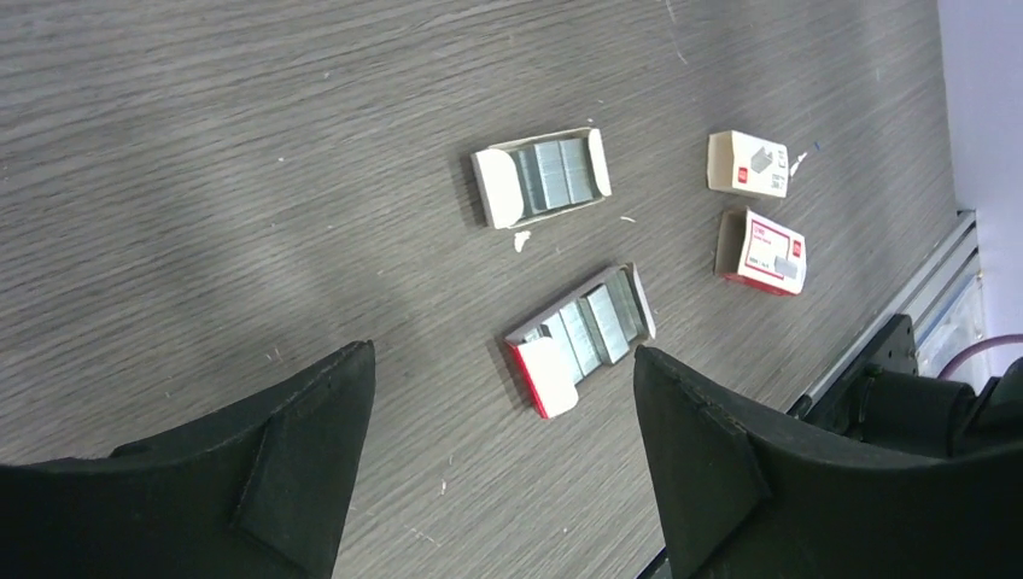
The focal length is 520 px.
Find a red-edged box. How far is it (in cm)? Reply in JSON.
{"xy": [761, 250], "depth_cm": 29.4}
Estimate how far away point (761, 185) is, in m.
0.29
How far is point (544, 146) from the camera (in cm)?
20.9
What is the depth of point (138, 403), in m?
0.15
